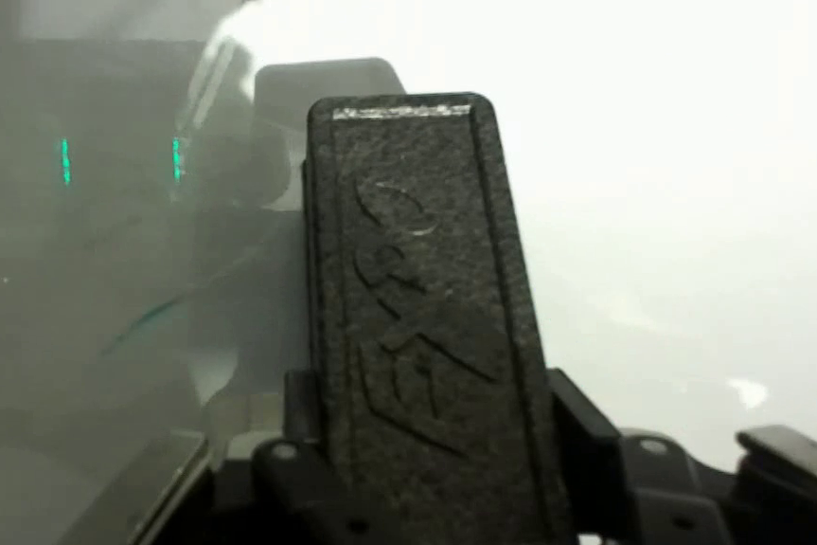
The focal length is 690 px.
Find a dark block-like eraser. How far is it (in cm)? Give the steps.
Location: (428, 358)
Endpoints: (312, 352), (533, 313)
Size in the image = sqrt((533 - 312)**2 + (352 - 313)**2) = 224 px
Real size ~ 5.0 cm
Distance from the camera = focal length * real size / size in the image = 690 * 5.0 / 224 = 15.4 cm
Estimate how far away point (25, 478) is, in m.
0.20
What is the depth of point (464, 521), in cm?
13.4
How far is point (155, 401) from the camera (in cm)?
19.8
